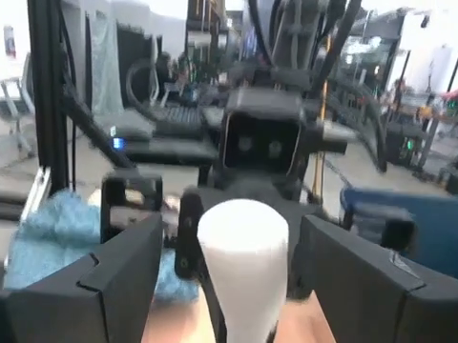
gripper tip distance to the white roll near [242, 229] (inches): 0.4
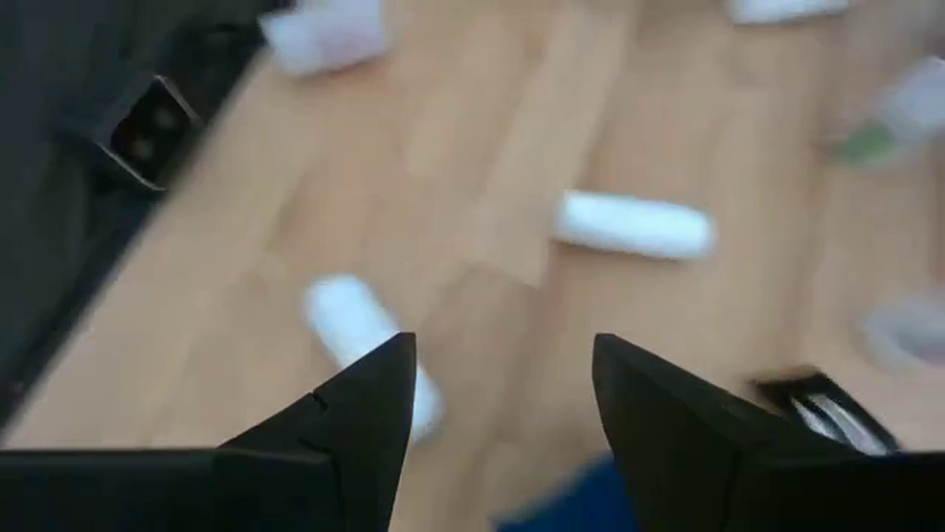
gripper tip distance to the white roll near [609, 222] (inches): 5.9
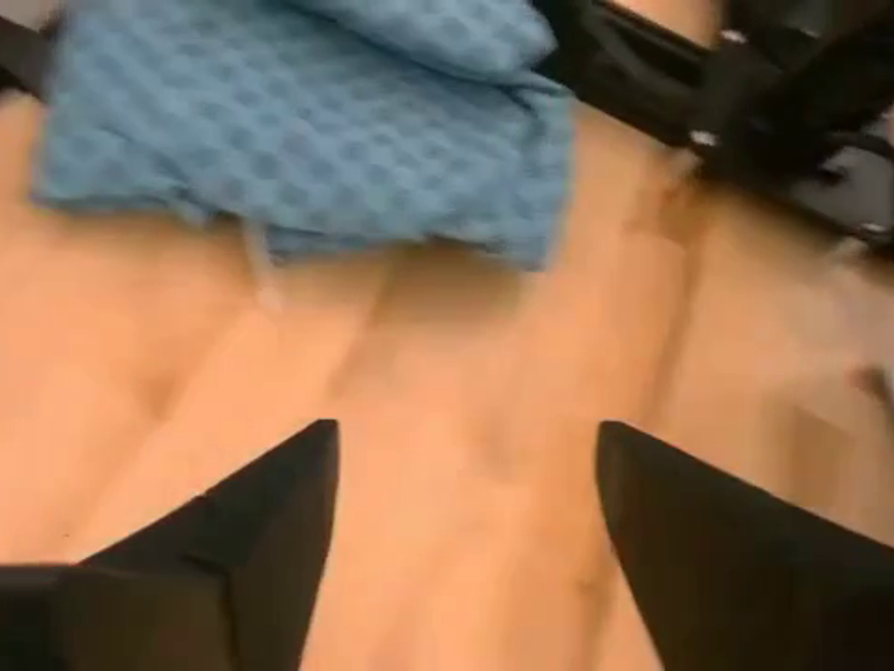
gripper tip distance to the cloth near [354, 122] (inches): 6.8
